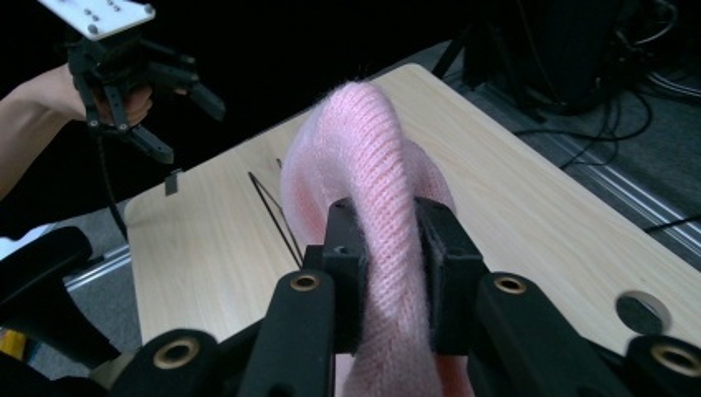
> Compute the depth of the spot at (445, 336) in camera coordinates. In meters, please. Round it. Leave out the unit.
0.08
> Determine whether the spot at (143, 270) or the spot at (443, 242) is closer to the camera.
spot at (443, 242)
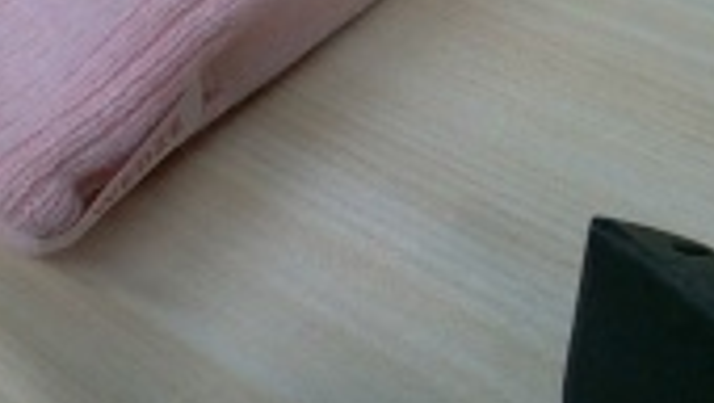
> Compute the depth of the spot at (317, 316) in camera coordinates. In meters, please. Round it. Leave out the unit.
0.14
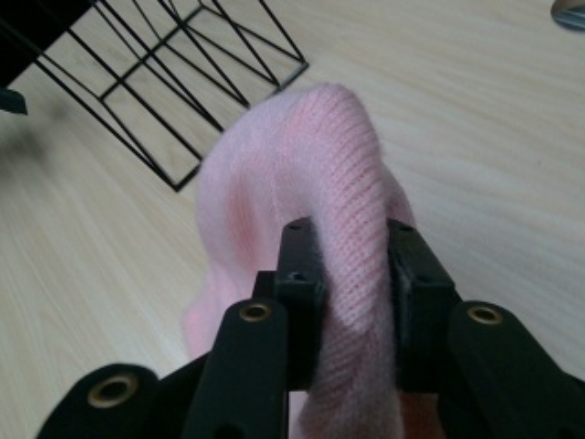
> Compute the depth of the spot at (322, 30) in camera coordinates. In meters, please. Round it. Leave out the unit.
0.37
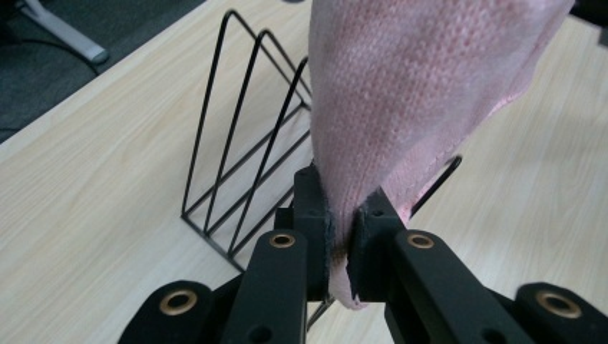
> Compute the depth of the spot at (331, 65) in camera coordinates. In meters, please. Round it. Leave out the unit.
0.08
